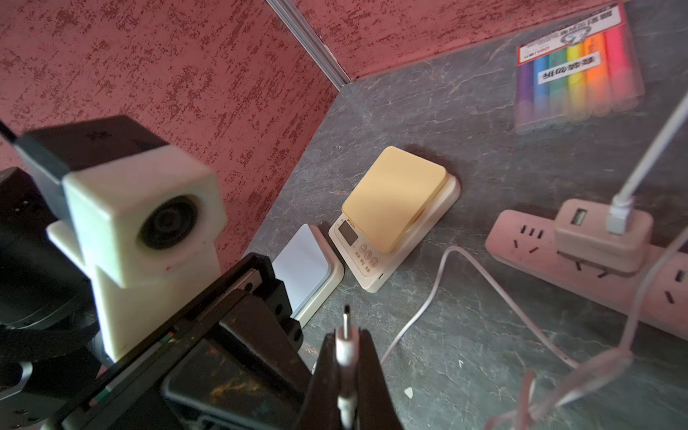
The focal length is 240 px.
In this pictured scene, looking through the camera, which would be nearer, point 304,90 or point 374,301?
point 374,301

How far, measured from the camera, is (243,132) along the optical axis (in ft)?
2.036

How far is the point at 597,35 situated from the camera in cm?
26.2

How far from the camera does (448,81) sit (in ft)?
1.354

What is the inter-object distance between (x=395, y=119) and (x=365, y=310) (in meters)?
0.329

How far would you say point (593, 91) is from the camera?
243 mm

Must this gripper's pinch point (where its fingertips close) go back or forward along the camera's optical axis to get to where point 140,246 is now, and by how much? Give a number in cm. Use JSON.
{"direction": "back", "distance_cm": 2.8}

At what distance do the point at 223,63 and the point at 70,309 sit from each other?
0.588m

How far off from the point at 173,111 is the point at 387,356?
1.990ft

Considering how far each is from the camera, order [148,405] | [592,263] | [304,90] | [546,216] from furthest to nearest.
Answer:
[304,90]
[546,216]
[592,263]
[148,405]

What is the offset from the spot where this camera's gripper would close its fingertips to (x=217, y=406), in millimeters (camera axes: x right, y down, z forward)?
(-44, 14, -9)

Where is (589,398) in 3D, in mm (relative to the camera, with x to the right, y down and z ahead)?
(175, 123, 169)

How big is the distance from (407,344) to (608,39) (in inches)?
14.50

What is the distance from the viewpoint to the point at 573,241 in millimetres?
163

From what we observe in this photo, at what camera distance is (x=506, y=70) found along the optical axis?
343mm

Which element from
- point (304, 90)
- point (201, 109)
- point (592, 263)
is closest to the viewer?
point (592, 263)

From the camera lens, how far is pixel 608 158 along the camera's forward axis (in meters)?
0.222

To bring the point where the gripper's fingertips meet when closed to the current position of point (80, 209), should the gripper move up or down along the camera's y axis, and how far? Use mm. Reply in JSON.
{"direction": "up", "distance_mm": 51}

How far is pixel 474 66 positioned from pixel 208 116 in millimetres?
555

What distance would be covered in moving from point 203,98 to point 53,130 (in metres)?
0.580

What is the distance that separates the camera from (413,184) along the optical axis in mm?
315

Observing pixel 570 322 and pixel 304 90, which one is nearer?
pixel 570 322

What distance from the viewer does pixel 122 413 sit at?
82 millimetres

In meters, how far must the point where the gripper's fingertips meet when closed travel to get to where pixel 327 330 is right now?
0.273

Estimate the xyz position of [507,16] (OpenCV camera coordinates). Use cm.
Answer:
(26.5, -28.5, 37.9)

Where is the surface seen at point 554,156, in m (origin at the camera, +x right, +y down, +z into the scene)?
(0.225, -0.053, 0.252)

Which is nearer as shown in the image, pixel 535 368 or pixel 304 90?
pixel 535 368
